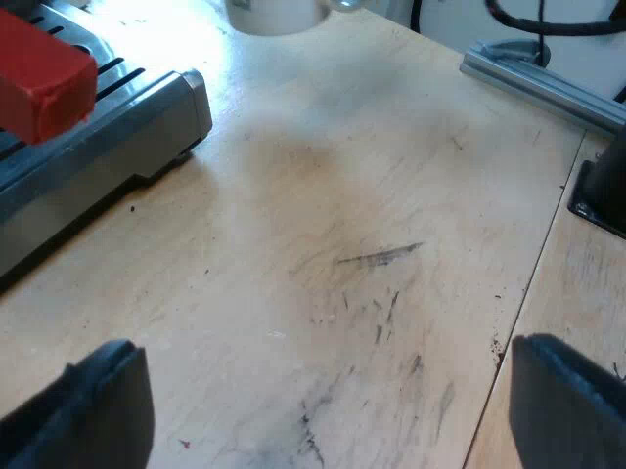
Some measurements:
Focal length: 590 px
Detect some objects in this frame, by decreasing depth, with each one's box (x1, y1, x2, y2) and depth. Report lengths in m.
- metal rail: [461, 41, 626, 137]; 0.573 m
- black metal stand: [568, 127, 626, 239]; 0.458 m
- red block: [0, 8, 98, 144]; 0.126 m

